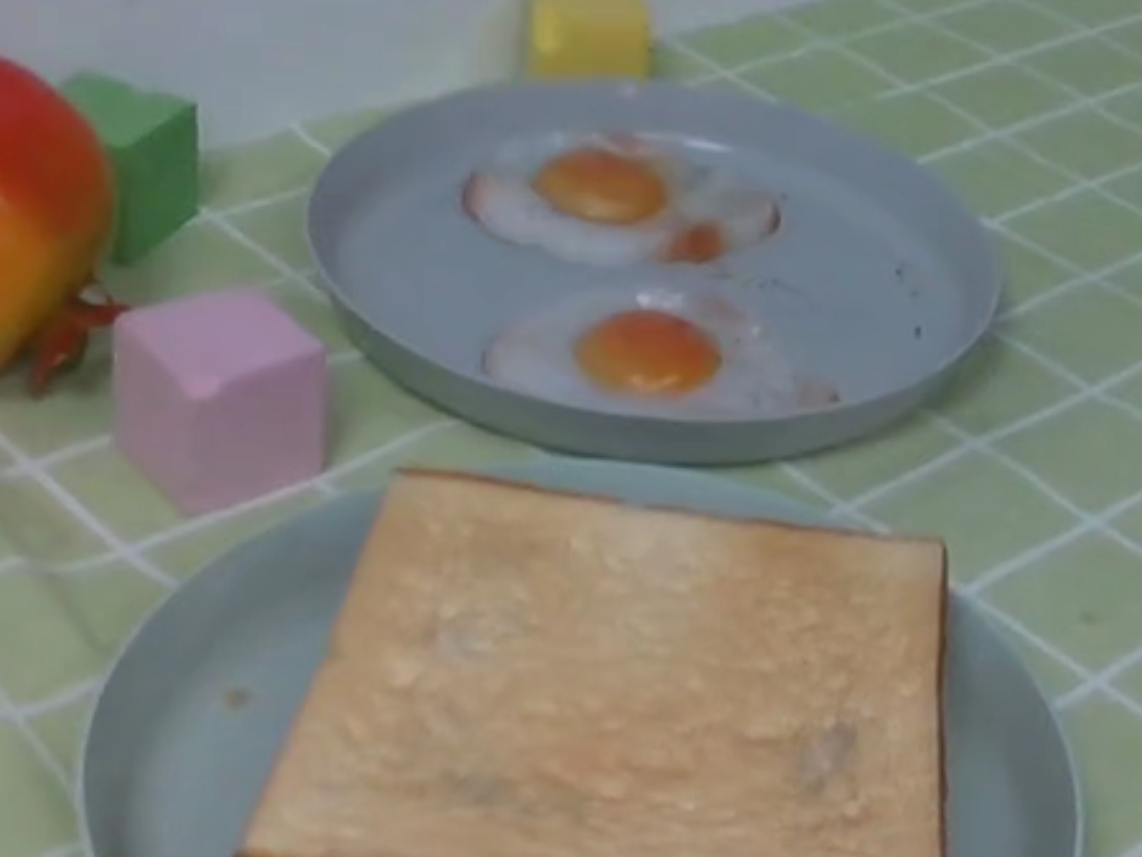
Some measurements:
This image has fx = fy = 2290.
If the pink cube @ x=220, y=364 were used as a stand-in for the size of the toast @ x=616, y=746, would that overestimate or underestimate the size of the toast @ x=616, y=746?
Underestimate
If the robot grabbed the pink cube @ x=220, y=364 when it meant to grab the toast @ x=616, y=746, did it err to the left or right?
Left
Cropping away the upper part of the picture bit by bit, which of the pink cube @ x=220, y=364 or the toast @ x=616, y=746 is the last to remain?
The toast
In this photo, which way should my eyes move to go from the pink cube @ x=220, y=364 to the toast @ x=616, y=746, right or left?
Right
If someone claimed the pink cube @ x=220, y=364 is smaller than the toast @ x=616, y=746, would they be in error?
No
